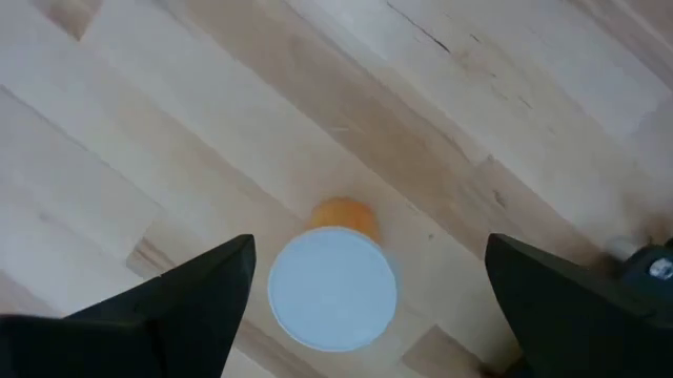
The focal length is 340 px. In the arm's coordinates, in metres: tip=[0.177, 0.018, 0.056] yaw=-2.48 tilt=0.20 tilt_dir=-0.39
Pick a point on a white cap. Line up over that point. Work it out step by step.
White cap: at (333, 286)
Going straight down, the gripper lands at: (373, 246)
Offset right in the image ~ -0.013 m
Offset up in the image ~ -0.015 m
Image right, in the arm's axes = (cos(yaw), sin(yaw)) = (cos(-2.48), sin(-2.48)) = (-0.789, -0.614)
Image up, in the arm's axes = (-sin(yaw), cos(yaw)) = (0.614, -0.789)
Move = offset right * image right + offset up * image up = -0.013 * (-0.789, -0.614) + (-0.015) * (0.614, -0.789) = (0.001, 0.020) m
Target = tip + move = (0.177, 0.018) + (0.001, 0.020) = (0.178, 0.038) m
Distance to move = sqrt(0.001**2 + 0.020**2) = 0.02002 m
Lined up before moving (within 0.02 m)? 0.02002 >= 0.02, so no
